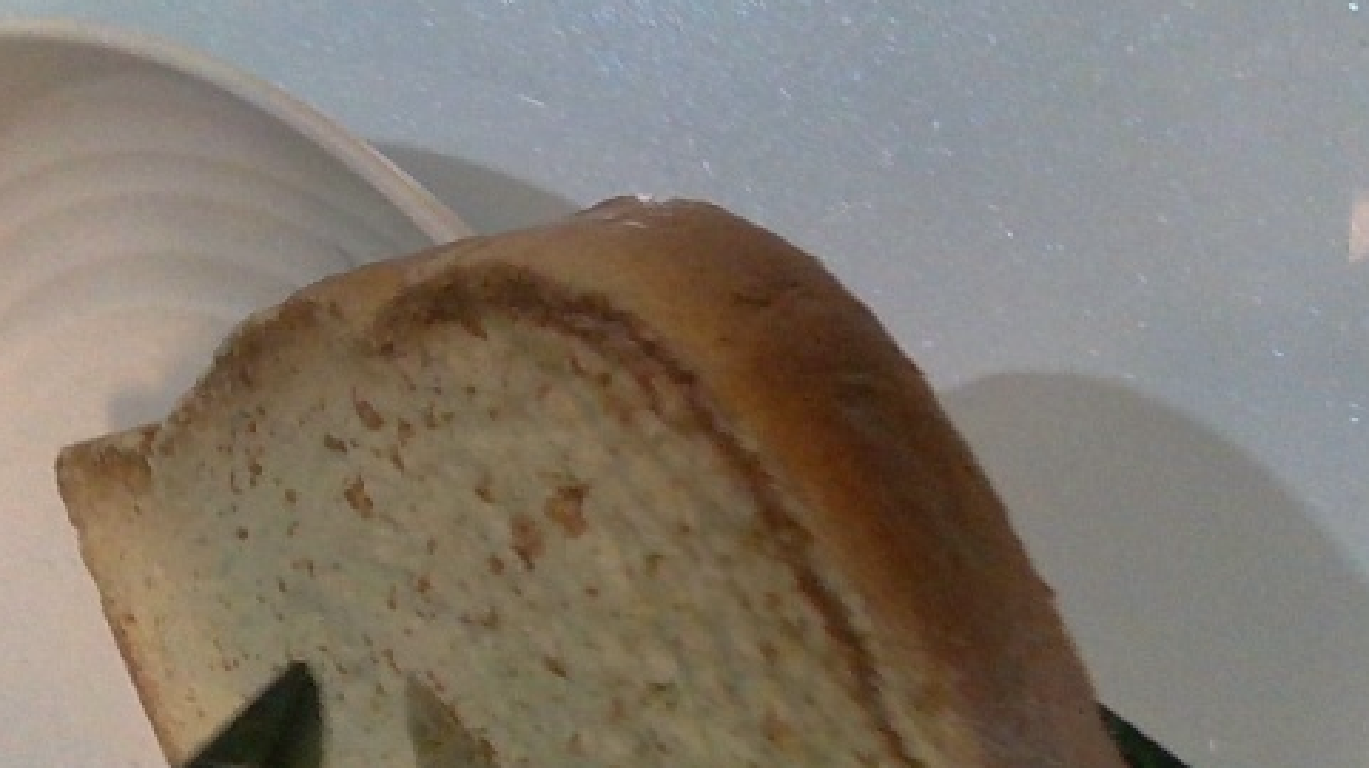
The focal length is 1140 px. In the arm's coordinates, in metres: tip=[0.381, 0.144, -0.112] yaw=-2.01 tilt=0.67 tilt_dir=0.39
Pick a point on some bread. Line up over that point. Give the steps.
Bread: pixel (630, 618)
Going straight down, the gripper lands at: (663, 710)
Error right in the picture: about 0.007 m, after correcting for the viewing angle (in raw pixels, the point is left of the landing spot)
Error up in the picture: about 0.013 m
Picture right, in the arm's axes = (cos(yaw), sin(yaw)) = (cos(-2.01), sin(-2.01)) = (-0.425, -0.905)
Picture up, in the arm's axes = (-sin(yaw), cos(yaw)) = (0.905, -0.425)
Move = error right * picture right + error up * picture up = 0.007 * (-0.425, -0.905) + 0.013 * (0.905, -0.425) = (0.009, -0.012) m
New position = tip + move = (0.381, 0.144) + (0.009, -0.012) = (0.390, 0.132) m
Distance to move = sqrt(0.009^2 + (-0.012)^2) = 0.015 m
Lined up to begin with (within 0.02 m)? 0.015 < 0.02, so yes
